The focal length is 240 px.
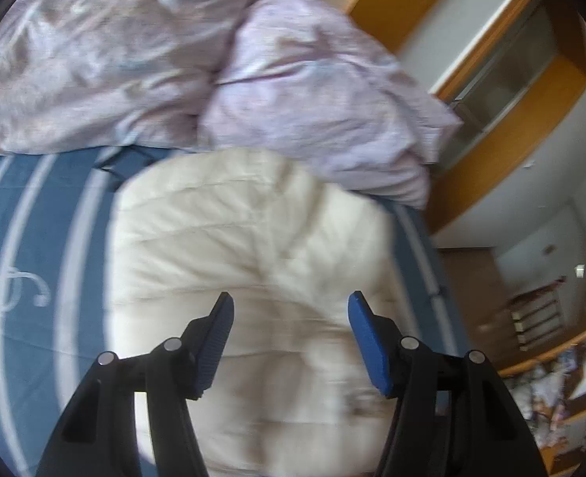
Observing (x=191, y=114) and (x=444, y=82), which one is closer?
(x=191, y=114)

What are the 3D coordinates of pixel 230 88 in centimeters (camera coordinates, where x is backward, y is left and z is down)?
(-33.8, 10.2, -24.6)

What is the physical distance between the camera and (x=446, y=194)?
1.375m

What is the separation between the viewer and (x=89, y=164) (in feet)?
0.871

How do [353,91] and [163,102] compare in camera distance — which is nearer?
[163,102]

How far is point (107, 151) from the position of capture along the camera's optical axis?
293 millimetres

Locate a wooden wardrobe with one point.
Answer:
(530,78)

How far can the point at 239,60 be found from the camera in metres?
0.305

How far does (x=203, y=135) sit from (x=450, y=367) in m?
0.424

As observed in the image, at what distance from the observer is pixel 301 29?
27.1 centimetres

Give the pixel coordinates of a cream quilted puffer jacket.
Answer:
(253, 264)

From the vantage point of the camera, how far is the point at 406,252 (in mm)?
461

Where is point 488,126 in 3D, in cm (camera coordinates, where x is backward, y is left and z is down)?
(-103.9, -122.8, -70.2)

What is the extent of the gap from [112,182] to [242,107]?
234 millimetres

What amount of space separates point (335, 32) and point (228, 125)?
239 mm

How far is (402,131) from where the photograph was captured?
399 mm

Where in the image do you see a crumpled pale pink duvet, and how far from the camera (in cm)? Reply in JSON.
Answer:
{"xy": [273, 71], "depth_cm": 31.5}

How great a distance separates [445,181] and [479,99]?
626 millimetres

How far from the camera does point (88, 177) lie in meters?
0.254

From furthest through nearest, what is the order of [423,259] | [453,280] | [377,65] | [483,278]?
1. [483,278]
2. [453,280]
3. [423,259]
4. [377,65]
